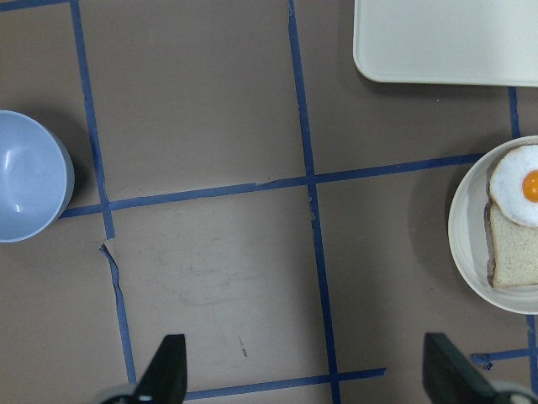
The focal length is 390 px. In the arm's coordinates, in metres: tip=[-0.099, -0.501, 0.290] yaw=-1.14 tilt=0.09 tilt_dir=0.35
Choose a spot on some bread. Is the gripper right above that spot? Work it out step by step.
Bread: at (513, 243)
Spot straight below the gripper: (282, 246)
Offset right in the picture ≈ 0.258 m
Offset up in the picture ≈ 0.000 m
Picture right, in the arm's axes = (cos(yaw), sin(yaw)) = (cos(-1.14), sin(-1.14)) = (0.418, -0.909)
Picture up, in the arm's axes = (-sin(yaw), cos(yaw)) = (0.909, 0.418)
Move = offset right × picture right + offset up × picture up = 0.258 × (0.418, -0.909) + 0.000 × (0.909, 0.418) = (0.108, -0.235) m
Target = tip + move = (-0.099, -0.501) + (0.108, -0.235) = (0.009, -0.736) m
Length of the move = √(0.108² + (-0.235)²) = 0.259 m
Lined up (within 0.02 m)? 0.259 ≥ 0.02, so no
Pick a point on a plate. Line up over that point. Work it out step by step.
Plate: at (466, 218)
Spot straight below the gripper: (282, 246)
Offset right in the picture ≈ 0.209 m
Offset up in the picture ≈ 0.029 m
Picture right, in the arm's axes = (cos(yaw), sin(yaw)) = (cos(-1.14), sin(-1.14)) = (0.418, -0.909)
Picture up, in the arm's axes = (-sin(yaw), cos(yaw)) = (0.909, 0.418)
Move = offset right × picture right + offset up × picture up = 0.209 × (0.418, -0.909) + 0.029 × (0.909, 0.418) = (0.114, -0.178) m
Target = tip + move = (-0.099, -0.501) + (0.114, -0.178) = (0.015, -0.679) m
Length of the move = √(0.114² + (-0.178)²) = 0.211 m
Lined up before moving (within 0.02 m)? 0.211 ≥ 0.02, so no
